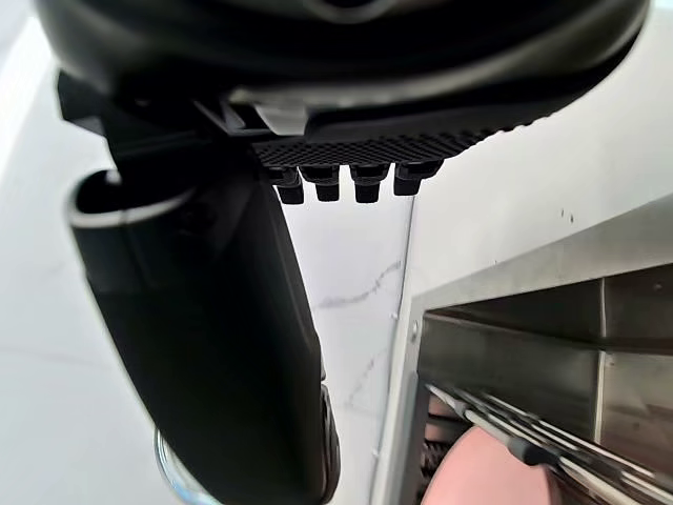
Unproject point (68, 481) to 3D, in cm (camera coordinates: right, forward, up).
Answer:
(-38.7, 44.1, -31.5)

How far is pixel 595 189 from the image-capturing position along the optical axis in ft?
0.584

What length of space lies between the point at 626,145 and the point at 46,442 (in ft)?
2.339

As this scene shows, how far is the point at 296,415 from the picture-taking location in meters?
0.067

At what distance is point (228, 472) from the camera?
64 mm

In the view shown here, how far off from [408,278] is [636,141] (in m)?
0.351

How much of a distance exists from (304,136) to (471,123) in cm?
3.3

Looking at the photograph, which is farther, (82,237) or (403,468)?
(403,468)

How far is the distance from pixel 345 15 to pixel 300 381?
0.065 meters

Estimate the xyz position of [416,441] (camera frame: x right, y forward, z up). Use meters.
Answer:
(0.074, 0.314, -0.180)

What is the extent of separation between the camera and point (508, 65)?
0.159 feet

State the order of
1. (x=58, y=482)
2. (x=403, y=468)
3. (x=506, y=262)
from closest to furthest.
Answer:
(x=506, y=262) < (x=403, y=468) < (x=58, y=482)

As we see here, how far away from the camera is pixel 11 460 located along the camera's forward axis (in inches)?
17.28

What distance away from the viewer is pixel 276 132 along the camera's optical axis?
2.40 inches

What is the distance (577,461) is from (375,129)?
178 millimetres

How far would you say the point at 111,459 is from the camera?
1.471 ft

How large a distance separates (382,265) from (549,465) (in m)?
0.379

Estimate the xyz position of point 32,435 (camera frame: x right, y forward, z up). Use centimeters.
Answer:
(-44.5, 44.6, -25.3)

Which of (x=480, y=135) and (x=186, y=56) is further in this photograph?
(x=480, y=135)

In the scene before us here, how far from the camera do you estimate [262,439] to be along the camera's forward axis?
0.062 metres

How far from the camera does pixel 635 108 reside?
16.4cm

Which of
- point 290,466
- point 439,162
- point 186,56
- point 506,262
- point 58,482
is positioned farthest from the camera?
point 58,482

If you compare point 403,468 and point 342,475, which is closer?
point 403,468
